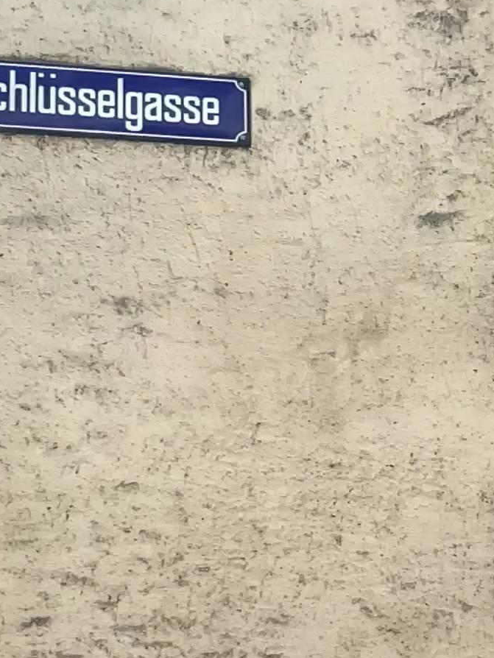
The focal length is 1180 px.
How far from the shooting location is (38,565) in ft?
10.4

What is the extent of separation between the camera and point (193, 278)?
3.43m

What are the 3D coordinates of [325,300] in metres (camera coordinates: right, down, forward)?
(0.23, -0.08, 3.47)

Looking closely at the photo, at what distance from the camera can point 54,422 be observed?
328 centimetres

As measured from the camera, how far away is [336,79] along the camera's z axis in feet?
12.0

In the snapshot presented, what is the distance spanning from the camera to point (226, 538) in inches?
129

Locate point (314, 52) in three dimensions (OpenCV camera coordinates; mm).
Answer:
(208, -827, 3660)

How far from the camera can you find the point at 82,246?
11.2 feet

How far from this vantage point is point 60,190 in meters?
3.44

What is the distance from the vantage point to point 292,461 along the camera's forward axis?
11.0 ft

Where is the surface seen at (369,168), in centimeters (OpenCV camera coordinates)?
(37, -48, 359)

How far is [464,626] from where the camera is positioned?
10.8 feet

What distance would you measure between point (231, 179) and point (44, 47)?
25.6 inches
